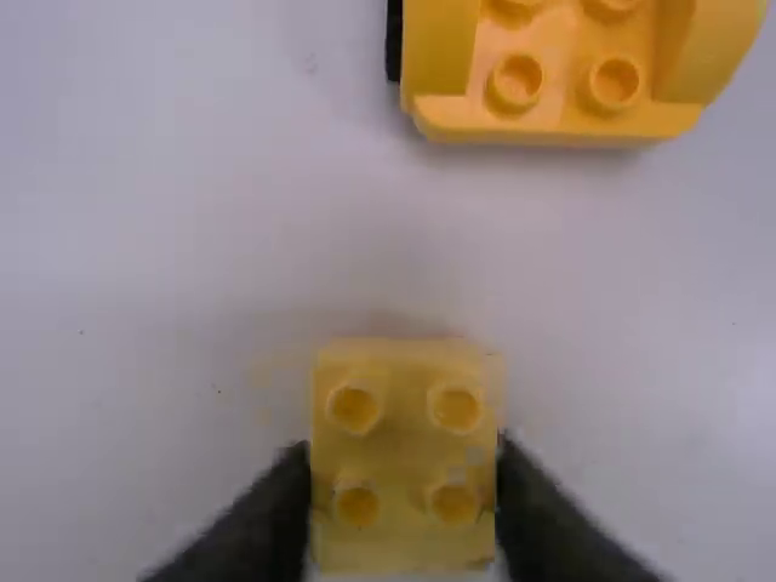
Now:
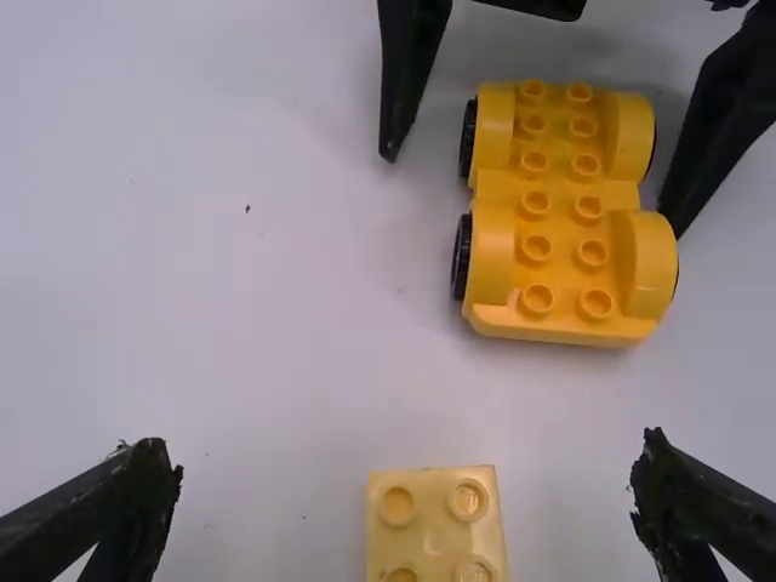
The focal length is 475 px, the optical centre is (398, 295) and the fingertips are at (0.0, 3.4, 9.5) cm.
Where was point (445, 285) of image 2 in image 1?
[380, 54]
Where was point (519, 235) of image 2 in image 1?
out of view
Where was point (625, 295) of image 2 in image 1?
[663, 66]
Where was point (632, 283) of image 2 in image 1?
[680, 44]
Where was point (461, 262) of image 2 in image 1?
[392, 22]
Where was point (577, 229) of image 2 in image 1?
out of view
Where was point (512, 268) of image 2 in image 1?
[478, 25]
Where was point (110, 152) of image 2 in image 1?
out of view
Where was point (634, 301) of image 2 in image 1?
[678, 77]
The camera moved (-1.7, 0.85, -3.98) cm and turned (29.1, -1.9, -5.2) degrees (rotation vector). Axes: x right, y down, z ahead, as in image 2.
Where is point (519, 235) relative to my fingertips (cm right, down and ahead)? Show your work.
Match in image 1: out of view, so can't triangulate
Depth by eye ≈ 14.2 cm
Right of the camera = (x - centre x) * depth / focal length = (519 - 398) * 14.2 / 475 = 3.6 cm
Down from the camera = (y - centre y) * depth / focal length = (235 - 295) * 14.2 / 475 = -1.8 cm
From the fingertips = (right, down, depth) - fingertips = (3.6, -1.8, 14.2) - (0.0, 3.4, 9.5) = (3.6, -5.2, 4.7) cm
Is that point where the fingertips would close? no
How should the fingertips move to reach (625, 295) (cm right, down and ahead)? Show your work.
Match in image 1: (663, 66)
Lens distortion: small
With the camera's turn undone = (663, 66) rotated by (-29.1, 1.9, 5.2) degrees = (667, 344)
Parallax in y = 344 - 295 = 49 px
Pixels from centre = 344 - 295 = 49 px
Depth = (focal length * move down - pixels from centre * move ahead) / parallax = (475 * 0.85 - 49 * (-3.98)) / 49 = (403.75 - (-195.02)) / 49 = 598.77 / 49 = 12.2 cm
Right of the camera = (x - centre x) * depth / focal length = (625 - 398) * 12.2 / 475 = 5.8 cm
Down from the camera = (y - centre y) * depth / focal length = (295 - 295) * 12.2 / 475 = 0.0 cm
From the fingertips = (right, down, depth) - fingertips = (5.8, 0.0, 12.2) - (0.0, 3.4, 9.5) = (5.8, -3.4, 2.7) cm
Is that point where the fingertips would close? no
